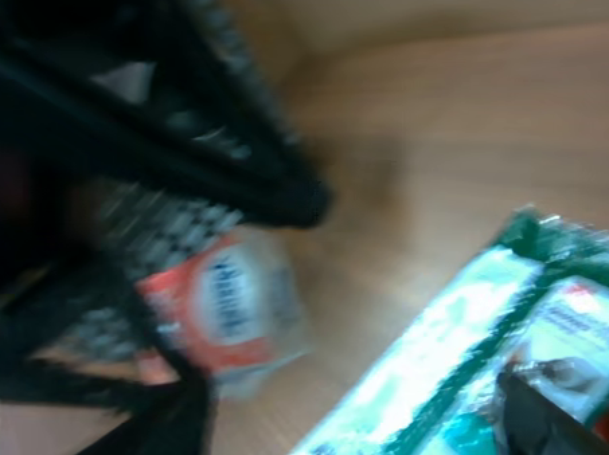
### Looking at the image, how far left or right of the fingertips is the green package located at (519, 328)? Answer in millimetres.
106 millimetres to the right

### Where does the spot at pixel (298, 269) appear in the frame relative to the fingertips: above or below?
above

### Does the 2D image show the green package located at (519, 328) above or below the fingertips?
above

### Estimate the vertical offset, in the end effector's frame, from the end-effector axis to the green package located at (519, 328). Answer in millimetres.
102 millimetres down

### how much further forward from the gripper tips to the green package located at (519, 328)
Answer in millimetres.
161 millimetres

